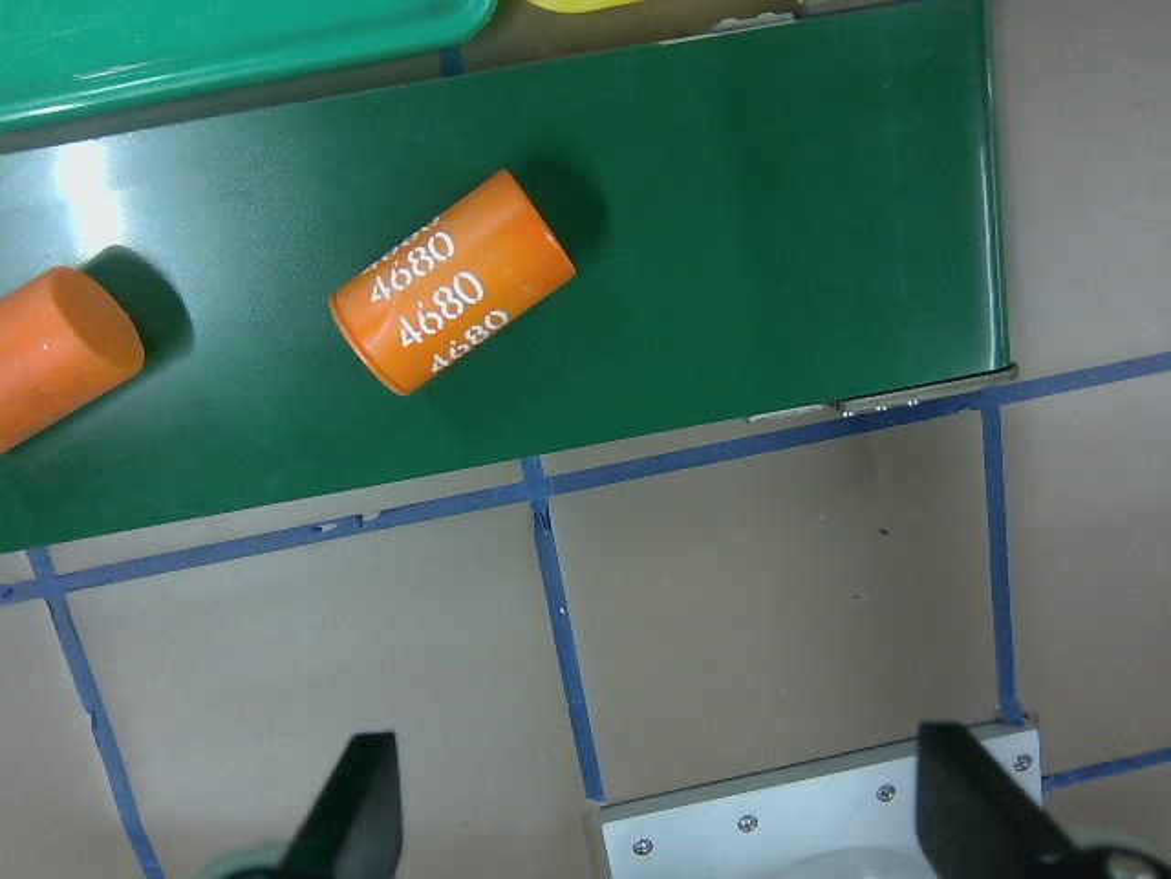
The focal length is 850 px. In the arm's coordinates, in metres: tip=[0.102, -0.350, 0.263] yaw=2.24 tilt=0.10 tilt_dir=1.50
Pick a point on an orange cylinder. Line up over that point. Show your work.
Orange cylinder: pixel (485, 260)
Going straight down, the gripper lands at: (573, 461)
Error right in the image ≈ -0.035 m
Error up in the image ≈ 0.095 m
Image right, in the arm's axes = (cos(yaw), sin(yaw)) = (cos(2.24), sin(2.24)) = (-0.620, 0.784)
Image up, in the arm's axes = (-sin(yaw), cos(yaw)) = (-0.784, -0.620)
Move = error right · image right + error up · image up = -0.035 · (-0.620, 0.784) + 0.095 · (-0.784, -0.620) = (-0.053, -0.086) m
Goal = tip + move = (0.102, -0.350) + (-0.053, -0.086) = (0.049, -0.436) m
Distance to move = √((-0.053)² + (-0.086)²) = 0.101 m
Lined up already (within 0.02 m)? 0.101 ≥ 0.02, so no
